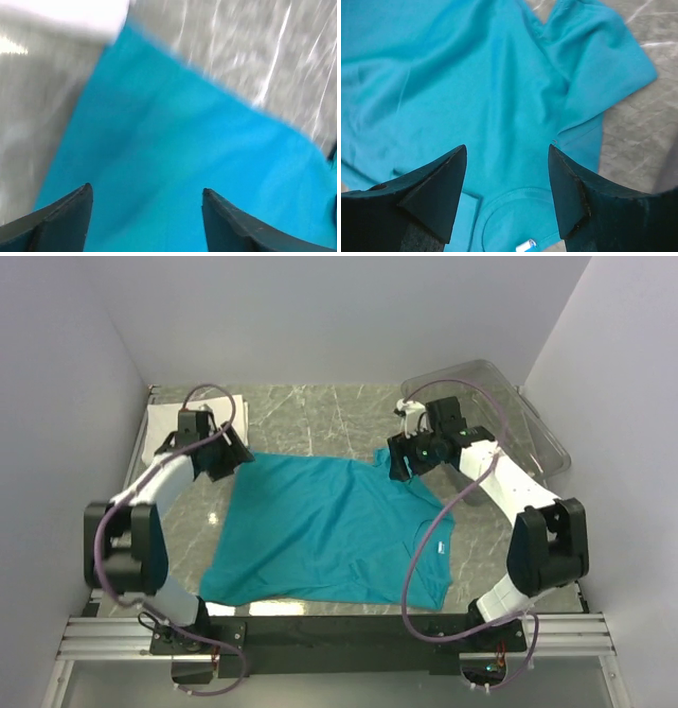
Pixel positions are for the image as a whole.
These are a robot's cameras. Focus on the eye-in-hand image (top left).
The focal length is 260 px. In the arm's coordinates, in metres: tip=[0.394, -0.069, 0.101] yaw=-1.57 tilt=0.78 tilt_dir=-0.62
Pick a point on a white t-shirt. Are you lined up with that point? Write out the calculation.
White t-shirt: pixel (64, 13)
Spot straight below the gripper: (102, 159)
Error right in the image ≈ -0.025 m
Error up in the image ≈ 0.103 m
Image right, in the arm's axes = (cos(yaw), sin(yaw)) = (cos(-1.57), sin(-1.57)) = (0.001, -1.000)
Image up, in the arm's axes = (-sin(yaw), cos(yaw)) = (1.000, 0.001)
Move = error right × image right + error up × image up = -0.025 × (0.001, -1.000) + 0.103 × (1.000, 0.001) = (0.103, 0.025) m
Goal = tip + move = (0.394, -0.069) + (0.103, 0.025) = (0.497, -0.044) m
Length of the move = √(0.103² + 0.025²) = 0.106 m
Lined up (within 0.02 m)? 0.106 ≥ 0.02, so no
